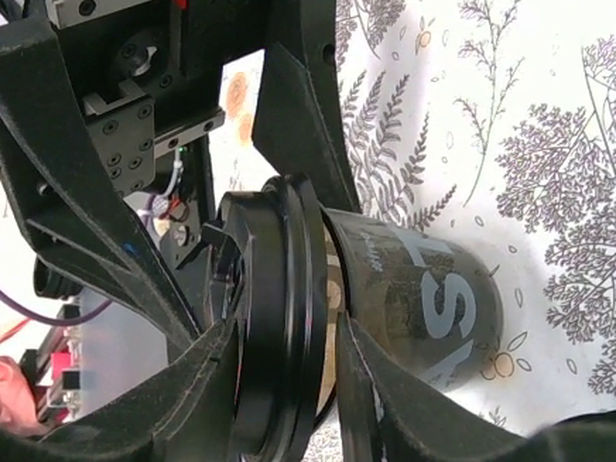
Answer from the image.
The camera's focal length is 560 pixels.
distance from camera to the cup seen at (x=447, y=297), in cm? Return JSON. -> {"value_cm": 20.3}
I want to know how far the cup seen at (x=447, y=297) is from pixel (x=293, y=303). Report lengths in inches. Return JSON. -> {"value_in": 3.4}
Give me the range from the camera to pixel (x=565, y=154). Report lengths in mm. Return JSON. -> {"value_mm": 212}
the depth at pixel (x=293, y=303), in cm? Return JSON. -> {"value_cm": 13.6}
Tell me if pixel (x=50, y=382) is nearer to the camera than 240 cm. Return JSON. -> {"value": true}
